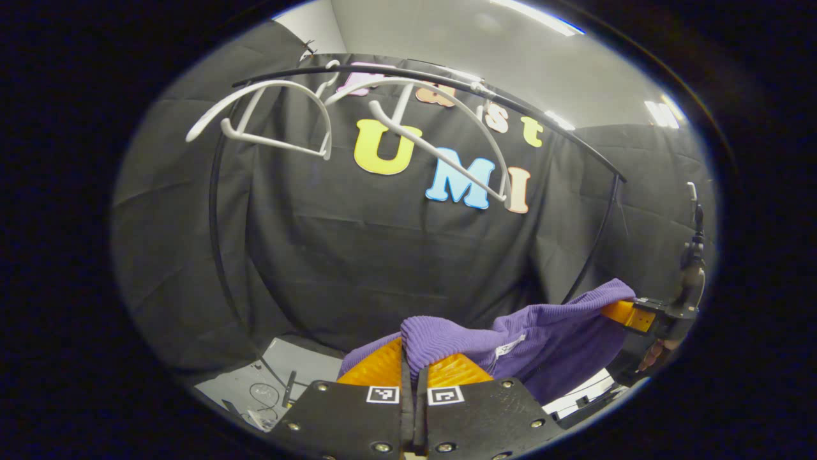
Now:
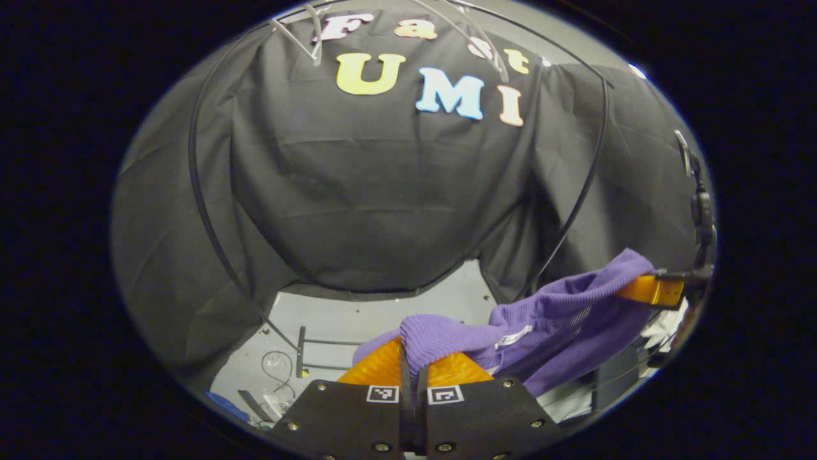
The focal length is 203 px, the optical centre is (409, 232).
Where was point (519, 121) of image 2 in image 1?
[524, 208]
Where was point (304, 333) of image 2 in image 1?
[294, 376]
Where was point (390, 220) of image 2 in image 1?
[388, 301]
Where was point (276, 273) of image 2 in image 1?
[275, 322]
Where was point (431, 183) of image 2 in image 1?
[430, 270]
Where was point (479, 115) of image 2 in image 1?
[485, 204]
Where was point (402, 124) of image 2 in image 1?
[411, 212]
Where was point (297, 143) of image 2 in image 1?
[311, 217]
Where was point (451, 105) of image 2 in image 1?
[459, 194]
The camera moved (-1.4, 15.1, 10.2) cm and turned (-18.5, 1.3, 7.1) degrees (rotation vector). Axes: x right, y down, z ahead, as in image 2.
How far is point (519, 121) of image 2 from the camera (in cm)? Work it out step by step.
In image 1: (524, 208)
Lens distortion: too large to triangulate
Depth: about 93.8 cm
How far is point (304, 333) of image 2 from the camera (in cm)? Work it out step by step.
In image 1: (294, 376)
Lens distortion: too large to triangulate
Depth: about 84.4 cm
